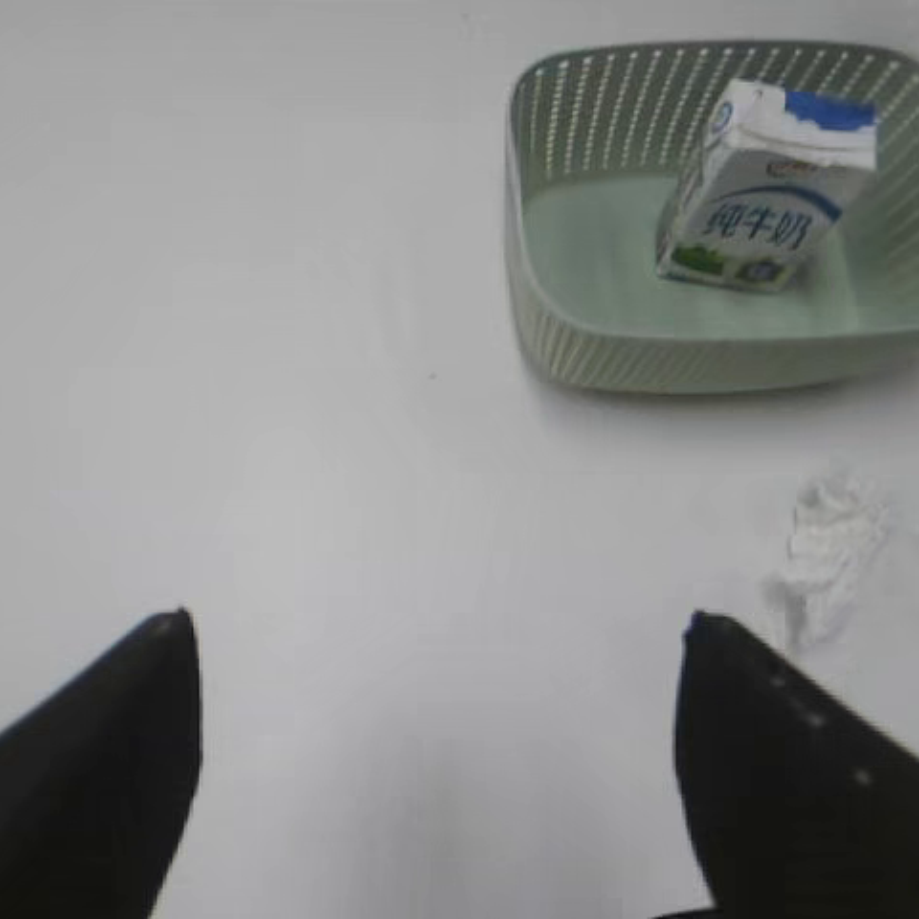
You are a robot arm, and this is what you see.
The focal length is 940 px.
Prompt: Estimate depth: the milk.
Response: 41.8 centimetres.

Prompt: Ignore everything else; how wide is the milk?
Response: 7.2 centimetres.

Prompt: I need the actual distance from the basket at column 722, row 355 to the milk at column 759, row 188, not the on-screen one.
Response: 7.9 centimetres.

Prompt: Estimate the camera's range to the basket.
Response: 40.4 centimetres.

